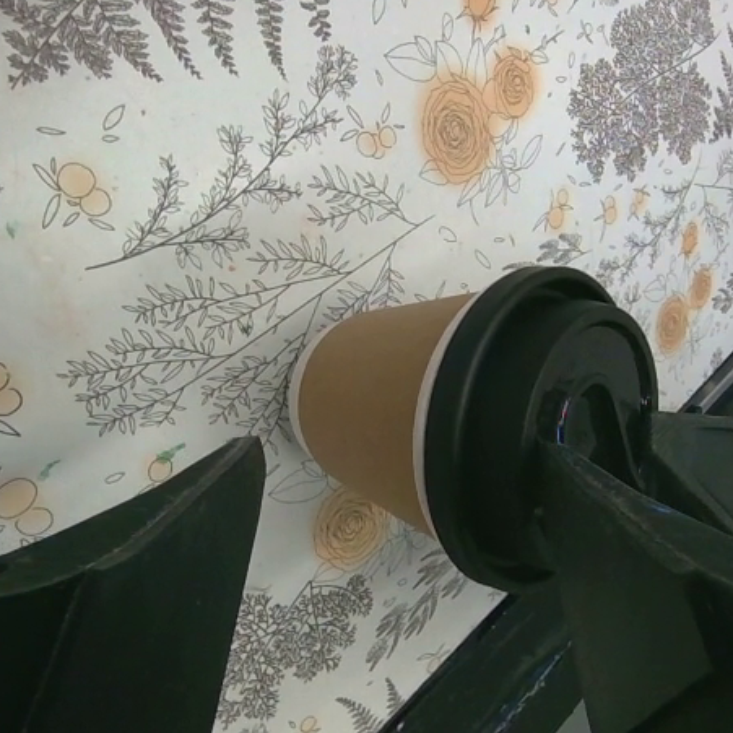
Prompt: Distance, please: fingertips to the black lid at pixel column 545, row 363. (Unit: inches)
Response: Approx. 1.6 in

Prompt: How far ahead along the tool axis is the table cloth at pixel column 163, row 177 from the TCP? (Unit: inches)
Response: Approx. 3.6 in

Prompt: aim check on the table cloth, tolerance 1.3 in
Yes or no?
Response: No

